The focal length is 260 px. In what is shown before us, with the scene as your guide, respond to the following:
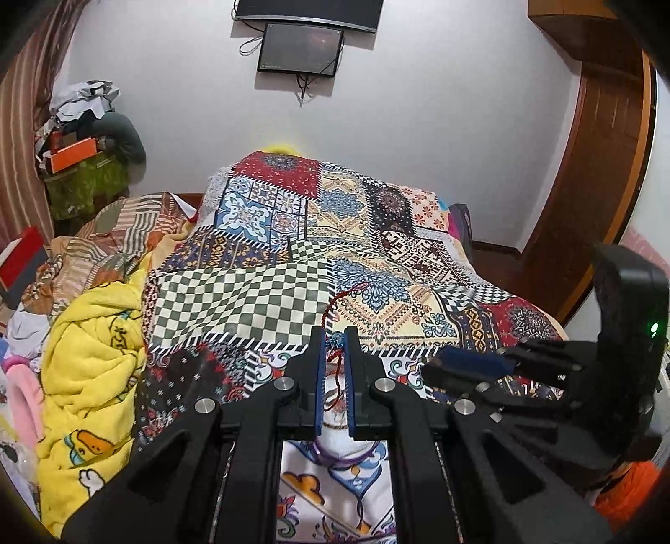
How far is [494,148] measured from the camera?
136.9 cm

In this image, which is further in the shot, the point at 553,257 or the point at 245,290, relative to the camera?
the point at 553,257

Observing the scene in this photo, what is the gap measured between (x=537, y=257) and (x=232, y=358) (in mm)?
2263

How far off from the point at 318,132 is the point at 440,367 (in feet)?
4.54

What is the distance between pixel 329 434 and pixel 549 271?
2127 mm

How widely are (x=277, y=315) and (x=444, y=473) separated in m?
0.26

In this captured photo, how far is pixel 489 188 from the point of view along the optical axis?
5.136ft

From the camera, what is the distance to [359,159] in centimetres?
138.5

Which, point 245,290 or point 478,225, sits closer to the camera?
point 245,290

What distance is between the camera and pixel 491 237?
1855 mm

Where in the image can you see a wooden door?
(586, 167)

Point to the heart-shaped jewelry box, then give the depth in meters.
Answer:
(335, 453), 0.168 meters

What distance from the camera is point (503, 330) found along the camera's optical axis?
0.34m

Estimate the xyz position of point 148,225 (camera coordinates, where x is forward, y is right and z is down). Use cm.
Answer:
(70.4, -64.3, -15.2)

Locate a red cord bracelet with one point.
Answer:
(335, 343)

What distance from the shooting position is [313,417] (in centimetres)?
6.8

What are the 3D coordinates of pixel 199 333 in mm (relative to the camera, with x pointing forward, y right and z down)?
(245, -148, 70)

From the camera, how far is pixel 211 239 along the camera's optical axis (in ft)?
1.48

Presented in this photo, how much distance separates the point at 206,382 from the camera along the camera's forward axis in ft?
0.70

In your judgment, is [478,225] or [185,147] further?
[478,225]

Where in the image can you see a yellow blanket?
[96, 356]
